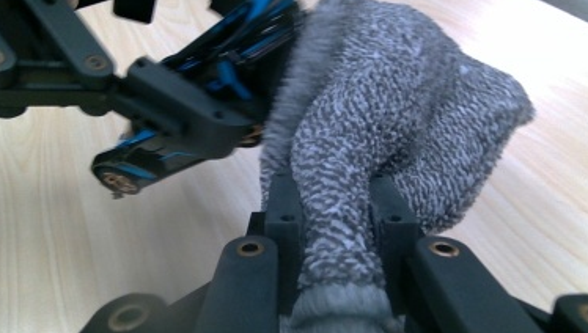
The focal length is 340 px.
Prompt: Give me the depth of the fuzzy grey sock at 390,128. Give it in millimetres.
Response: The depth is 88 mm.

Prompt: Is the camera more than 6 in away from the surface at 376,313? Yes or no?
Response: no

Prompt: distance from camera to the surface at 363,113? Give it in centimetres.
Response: Depth: 8.6 cm.

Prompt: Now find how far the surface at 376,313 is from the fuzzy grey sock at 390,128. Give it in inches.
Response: About 1.8 in apart.

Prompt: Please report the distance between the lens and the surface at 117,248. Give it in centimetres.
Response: The camera is 22.7 cm from the surface at 117,248.

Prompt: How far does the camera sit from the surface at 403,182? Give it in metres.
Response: That's 0.097 m.

